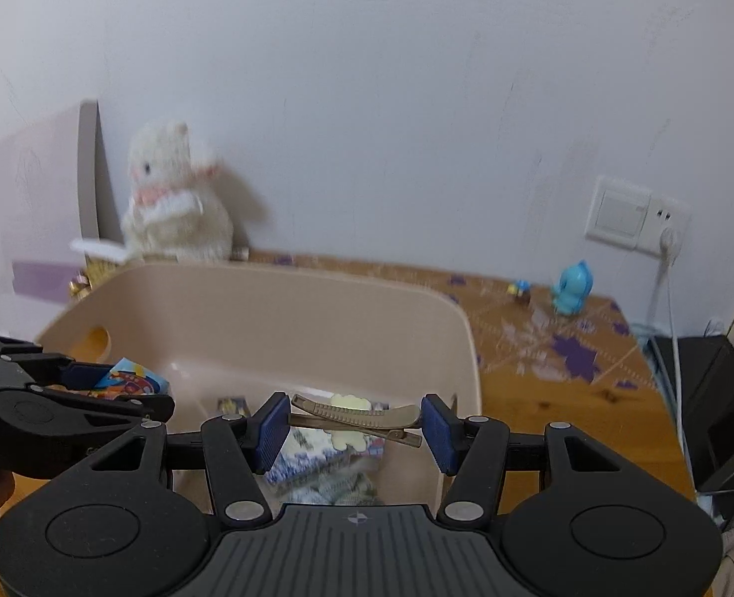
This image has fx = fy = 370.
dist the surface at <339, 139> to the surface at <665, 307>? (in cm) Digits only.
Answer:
56.6
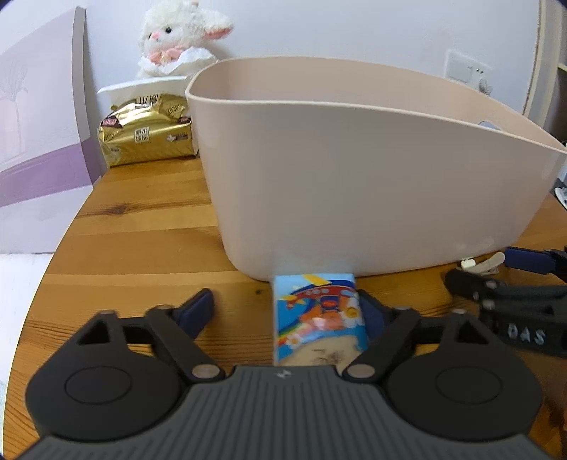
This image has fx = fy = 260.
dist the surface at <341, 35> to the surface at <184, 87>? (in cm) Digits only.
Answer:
34.2
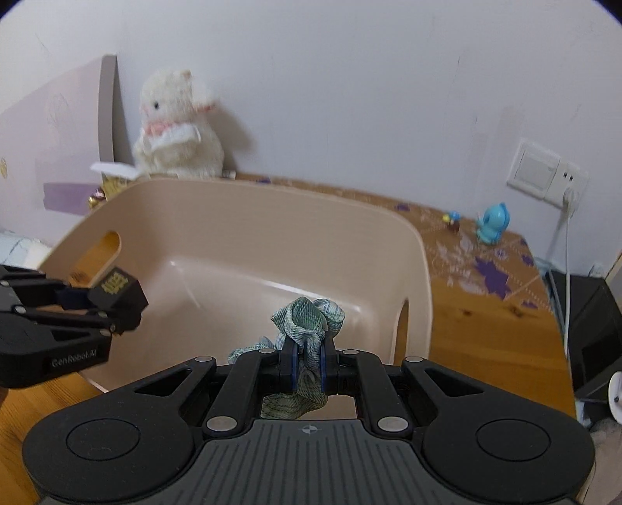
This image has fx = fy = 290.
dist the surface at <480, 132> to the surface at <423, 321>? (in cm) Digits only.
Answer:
38.1
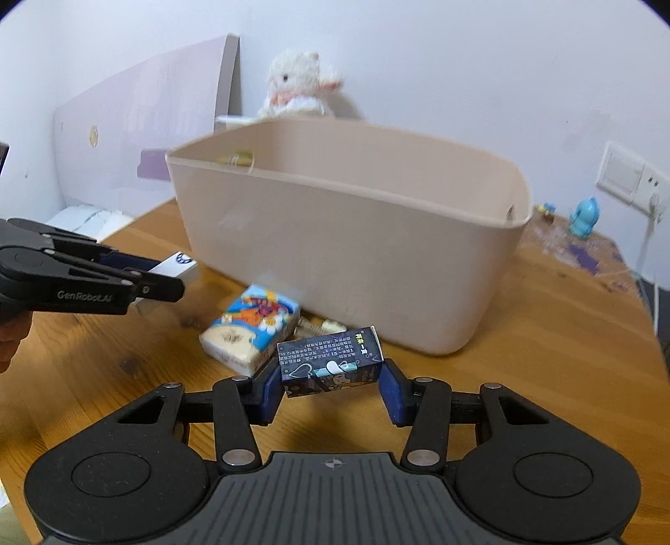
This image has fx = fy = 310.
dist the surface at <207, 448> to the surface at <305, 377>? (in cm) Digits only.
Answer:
9.2
